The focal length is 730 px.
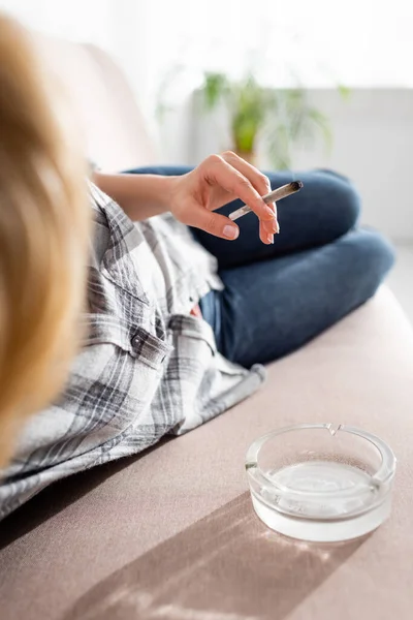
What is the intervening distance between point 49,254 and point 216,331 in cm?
65

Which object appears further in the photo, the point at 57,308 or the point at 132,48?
the point at 132,48

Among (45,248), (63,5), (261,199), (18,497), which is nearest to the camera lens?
(45,248)

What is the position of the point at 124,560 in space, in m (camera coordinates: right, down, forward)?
(-0.06, 0.19, 0.56)

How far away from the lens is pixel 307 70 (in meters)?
3.02

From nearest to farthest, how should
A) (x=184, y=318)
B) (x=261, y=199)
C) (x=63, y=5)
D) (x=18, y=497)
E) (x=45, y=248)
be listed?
(x=45, y=248), (x=18, y=497), (x=261, y=199), (x=184, y=318), (x=63, y=5)

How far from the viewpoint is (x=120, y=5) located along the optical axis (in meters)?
2.69

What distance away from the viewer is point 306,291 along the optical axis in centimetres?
118

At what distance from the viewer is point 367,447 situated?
25.6 inches

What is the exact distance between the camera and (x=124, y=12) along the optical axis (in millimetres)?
2719

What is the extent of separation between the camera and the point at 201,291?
1033mm

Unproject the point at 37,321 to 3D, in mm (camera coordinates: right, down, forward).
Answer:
(-101, 7, 433)

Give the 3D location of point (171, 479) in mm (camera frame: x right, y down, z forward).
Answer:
(-33, 160, 682)

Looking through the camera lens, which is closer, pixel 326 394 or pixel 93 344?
pixel 93 344

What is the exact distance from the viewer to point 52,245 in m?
0.43

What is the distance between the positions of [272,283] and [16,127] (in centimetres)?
78

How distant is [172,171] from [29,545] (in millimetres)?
770

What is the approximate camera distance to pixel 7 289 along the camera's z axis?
1.39ft

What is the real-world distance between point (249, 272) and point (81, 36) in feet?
5.03

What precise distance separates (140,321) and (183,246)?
1.25 ft

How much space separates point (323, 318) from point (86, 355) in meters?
0.58

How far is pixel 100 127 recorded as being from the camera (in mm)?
1484

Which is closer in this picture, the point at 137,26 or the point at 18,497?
the point at 18,497
